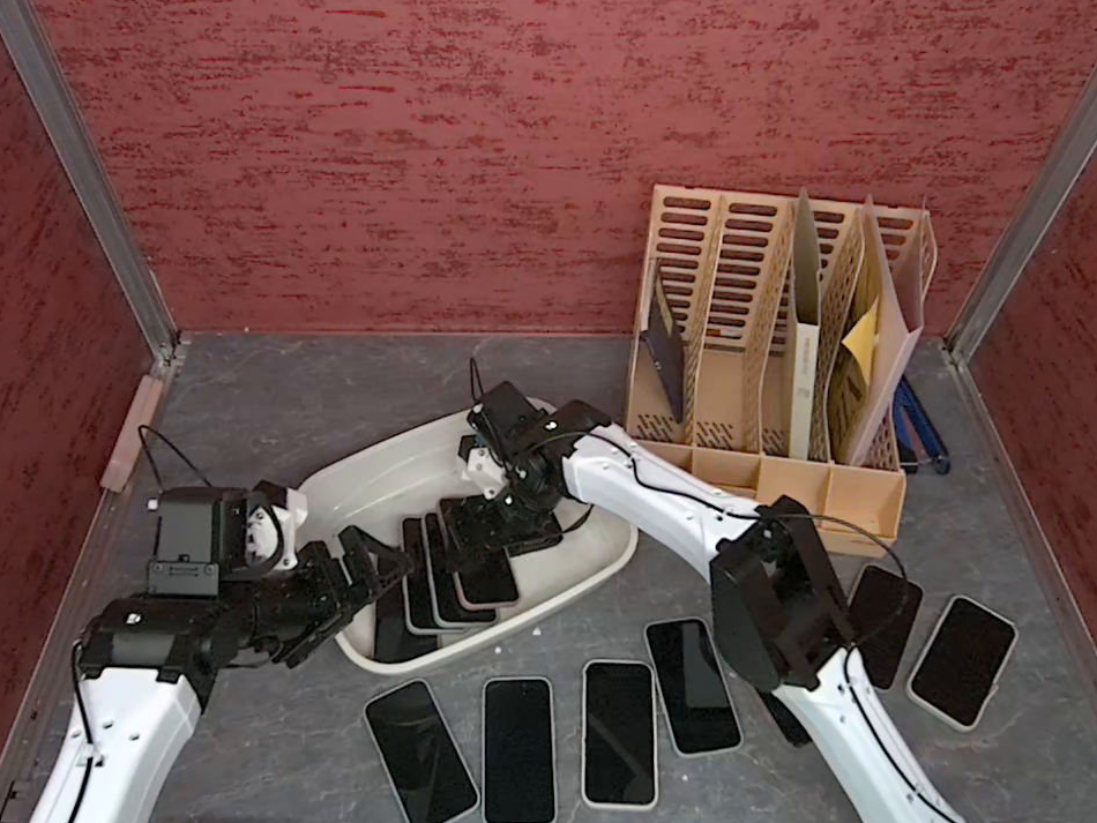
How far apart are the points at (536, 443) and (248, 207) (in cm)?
58.9
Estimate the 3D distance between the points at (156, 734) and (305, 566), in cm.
21.3
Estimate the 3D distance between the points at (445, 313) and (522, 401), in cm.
44.6
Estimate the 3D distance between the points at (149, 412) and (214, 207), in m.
0.288
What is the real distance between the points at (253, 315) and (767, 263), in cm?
74.1
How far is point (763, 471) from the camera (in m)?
0.975
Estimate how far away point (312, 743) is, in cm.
86.5
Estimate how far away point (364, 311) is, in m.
1.245
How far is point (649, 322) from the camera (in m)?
1.012
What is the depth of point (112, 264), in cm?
113.1
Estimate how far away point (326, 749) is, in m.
0.860
